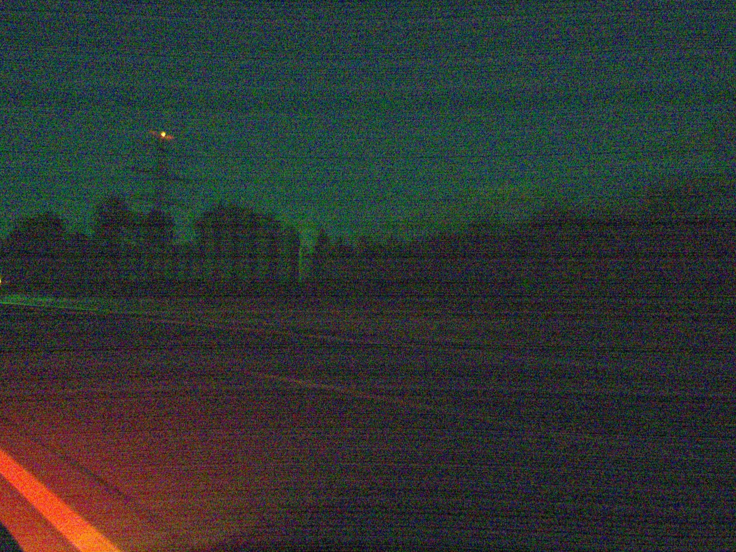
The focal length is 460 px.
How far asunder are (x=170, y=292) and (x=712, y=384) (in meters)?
16.9

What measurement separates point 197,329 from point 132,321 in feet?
14.3

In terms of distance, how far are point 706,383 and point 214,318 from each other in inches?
524

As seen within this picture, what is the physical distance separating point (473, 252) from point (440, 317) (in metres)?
23.8

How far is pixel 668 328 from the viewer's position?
7934mm

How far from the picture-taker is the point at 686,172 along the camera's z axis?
29.3 metres

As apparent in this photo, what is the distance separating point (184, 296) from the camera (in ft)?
55.4

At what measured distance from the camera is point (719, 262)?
26694 millimetres

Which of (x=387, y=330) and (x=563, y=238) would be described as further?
(x=563, y=238)

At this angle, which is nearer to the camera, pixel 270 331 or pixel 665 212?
pixel 270 331

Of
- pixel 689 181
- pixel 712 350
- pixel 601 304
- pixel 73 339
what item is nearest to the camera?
pixel 712 350

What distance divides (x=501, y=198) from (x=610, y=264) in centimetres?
810

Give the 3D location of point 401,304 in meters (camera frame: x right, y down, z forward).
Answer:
(0.80, 0.67, 11.09)

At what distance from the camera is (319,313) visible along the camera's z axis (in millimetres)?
12693

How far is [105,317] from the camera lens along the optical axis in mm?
17421

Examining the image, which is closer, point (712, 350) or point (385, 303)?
point (712, 350)

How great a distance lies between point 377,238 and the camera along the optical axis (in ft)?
124

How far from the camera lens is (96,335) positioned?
1154 centimetres

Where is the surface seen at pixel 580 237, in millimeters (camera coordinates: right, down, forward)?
(13420, -2382, 30191)

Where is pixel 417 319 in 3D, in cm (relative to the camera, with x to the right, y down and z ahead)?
(115, 98, 1080)

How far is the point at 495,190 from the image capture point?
33479mm

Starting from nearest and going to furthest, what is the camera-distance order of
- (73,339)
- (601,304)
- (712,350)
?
(712,350), (601,304), (73,339)

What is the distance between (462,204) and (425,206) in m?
2.83
